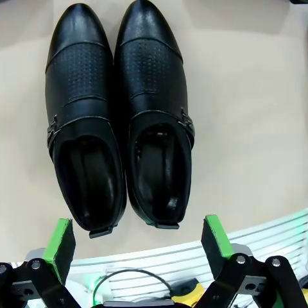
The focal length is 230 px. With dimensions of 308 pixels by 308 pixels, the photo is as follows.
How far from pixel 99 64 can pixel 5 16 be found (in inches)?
7.24

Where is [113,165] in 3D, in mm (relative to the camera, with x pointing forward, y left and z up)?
(213, 37, -10)

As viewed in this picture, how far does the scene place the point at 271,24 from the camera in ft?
1.018

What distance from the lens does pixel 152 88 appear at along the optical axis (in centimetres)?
22.7

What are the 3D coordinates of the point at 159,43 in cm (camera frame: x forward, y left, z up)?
(24.7, -0.8, 12.6)

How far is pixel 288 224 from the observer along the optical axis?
564 millimetres

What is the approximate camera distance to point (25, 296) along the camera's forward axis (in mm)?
83

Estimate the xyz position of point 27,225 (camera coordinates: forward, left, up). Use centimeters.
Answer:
(30.7, 19.1, -10.9)

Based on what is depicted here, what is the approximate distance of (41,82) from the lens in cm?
27.5

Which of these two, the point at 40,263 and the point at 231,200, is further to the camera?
the point at 231,200

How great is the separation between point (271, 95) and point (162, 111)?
0.220m

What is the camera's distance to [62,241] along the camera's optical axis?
0.371ft

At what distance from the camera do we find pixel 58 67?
230mm

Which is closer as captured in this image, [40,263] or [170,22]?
[40,263]

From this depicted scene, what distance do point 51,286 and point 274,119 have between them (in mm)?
371

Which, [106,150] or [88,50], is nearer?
[106,150]

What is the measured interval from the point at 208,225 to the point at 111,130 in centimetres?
12.6

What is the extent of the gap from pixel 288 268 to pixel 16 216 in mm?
348

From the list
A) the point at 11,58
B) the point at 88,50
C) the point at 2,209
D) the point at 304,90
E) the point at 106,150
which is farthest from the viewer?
the point at 304,90

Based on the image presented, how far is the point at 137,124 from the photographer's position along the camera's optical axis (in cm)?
20.9

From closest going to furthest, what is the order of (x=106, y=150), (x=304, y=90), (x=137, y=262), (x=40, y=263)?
(x=40, y=263), (x=106, y=150), (x=304, y=90), (x=137, y=262)

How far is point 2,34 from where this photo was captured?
0.817 feet

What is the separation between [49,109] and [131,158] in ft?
0.351
